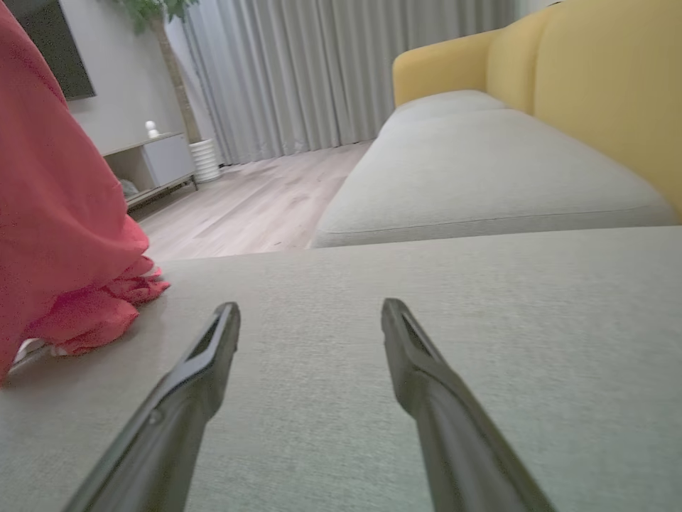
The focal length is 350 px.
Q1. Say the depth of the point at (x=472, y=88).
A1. 2.55 metres.

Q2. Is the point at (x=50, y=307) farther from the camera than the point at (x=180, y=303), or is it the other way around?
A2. The point at (x=180, y=303).

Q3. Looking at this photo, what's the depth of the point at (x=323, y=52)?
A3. 3.47 metres.

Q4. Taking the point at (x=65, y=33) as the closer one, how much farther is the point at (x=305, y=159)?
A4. 1.22 metres.

